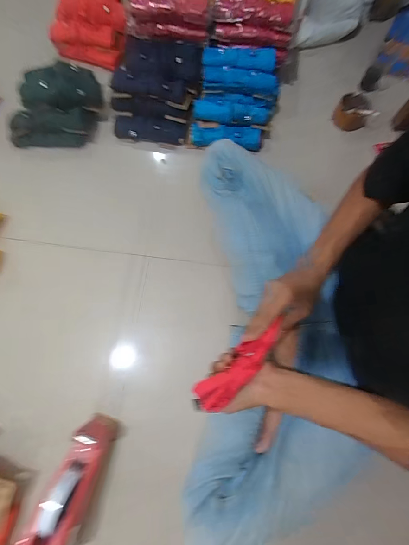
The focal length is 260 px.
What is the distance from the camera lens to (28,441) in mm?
516

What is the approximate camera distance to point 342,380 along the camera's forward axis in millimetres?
430

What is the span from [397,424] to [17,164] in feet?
3.252

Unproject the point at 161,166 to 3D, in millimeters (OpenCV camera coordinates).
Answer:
(-118, -291, 722)

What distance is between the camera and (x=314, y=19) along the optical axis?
825mm

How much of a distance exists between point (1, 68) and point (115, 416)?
1.325 metres

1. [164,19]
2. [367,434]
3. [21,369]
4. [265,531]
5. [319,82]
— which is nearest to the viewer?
[367,434]

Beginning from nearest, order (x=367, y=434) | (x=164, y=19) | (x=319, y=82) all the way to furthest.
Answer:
(x=367, y=434), (x=164, y=19), (x=319, y=82)

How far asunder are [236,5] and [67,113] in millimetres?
500

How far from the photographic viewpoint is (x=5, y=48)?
95.1cm

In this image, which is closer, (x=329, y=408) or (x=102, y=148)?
(x=329, y=408)

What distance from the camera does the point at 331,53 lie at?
0.875 meters

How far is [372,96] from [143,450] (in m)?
1.172

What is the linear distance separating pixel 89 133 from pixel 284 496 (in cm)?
89.3

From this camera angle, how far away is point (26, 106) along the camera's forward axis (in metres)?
0.688

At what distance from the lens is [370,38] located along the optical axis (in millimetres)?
895

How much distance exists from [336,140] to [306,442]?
0.747 meters

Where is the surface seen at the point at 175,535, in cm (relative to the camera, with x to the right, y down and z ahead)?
(-5.3, 47.2, 47.2)

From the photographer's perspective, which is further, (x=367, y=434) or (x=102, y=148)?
(x=102, y=148)

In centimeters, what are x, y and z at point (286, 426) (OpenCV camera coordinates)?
(13.7, 25.5, 43.6)

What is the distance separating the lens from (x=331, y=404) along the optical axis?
35.0cm

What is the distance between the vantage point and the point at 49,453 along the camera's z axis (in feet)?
1.655

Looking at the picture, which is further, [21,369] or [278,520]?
[21,369]
